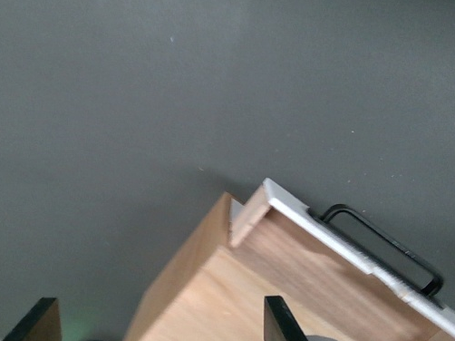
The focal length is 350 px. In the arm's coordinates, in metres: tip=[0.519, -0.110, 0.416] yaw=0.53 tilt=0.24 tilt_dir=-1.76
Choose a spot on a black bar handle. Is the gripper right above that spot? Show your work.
Black bar handle: pixel (432, 287)
Spot straight below the gripper: (219, 156)
Offset right in the image ≈ 0.265 m
Offset up in the image ≈ -0.130 m
Image right, in the arm's axes = (cos(yaw), sin(yaw)) = (cos(0.53), sin(0.53)) = (0.863, 0.506)
Image up, in the arm's axes = (-sin(yaw), cos(yaw)) = (-0.506, 0.863)
Move = offset right × image right + offset up × image up = 0.265 × (0.863, 0.506) + (-0.130) × (-0.506, 0.863) = (0.294, 0.022) m
Target = tip + move = (0.519, -0.110) + (0.294, 0.022) = (0.813, -0.088) m
Distance to move = √(0.294² + 0.022²) = 0.295 m
Lined up (within 0.02 m)? 0.295 ≥ 0.02, so no
